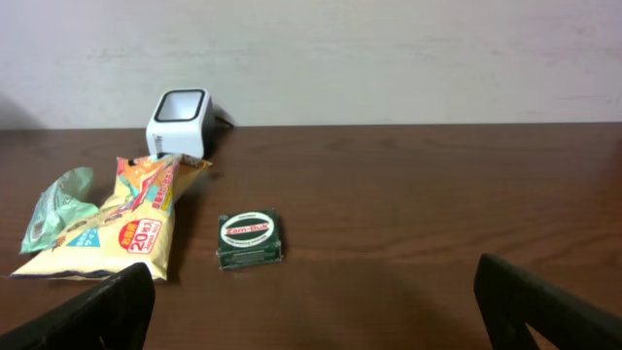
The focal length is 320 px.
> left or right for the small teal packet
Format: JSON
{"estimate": "left"}
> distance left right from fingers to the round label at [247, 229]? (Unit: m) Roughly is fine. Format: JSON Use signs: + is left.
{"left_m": 0.06}
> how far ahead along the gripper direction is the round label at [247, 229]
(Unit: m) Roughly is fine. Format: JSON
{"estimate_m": 0.20}
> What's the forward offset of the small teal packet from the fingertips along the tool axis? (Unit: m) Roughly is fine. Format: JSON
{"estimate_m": 0.22}
